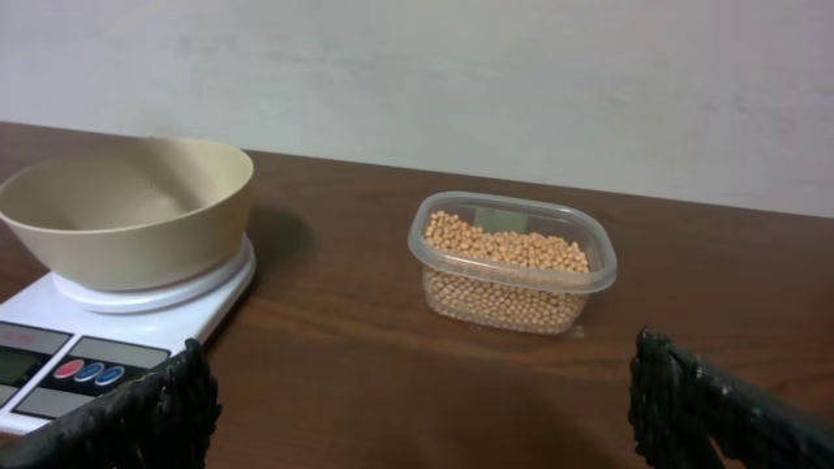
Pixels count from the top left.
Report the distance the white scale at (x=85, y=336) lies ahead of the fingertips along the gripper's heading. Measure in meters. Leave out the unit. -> 0.157
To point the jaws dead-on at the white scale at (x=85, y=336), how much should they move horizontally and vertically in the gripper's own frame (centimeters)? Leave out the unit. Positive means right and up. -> (-22.5, -11.3)
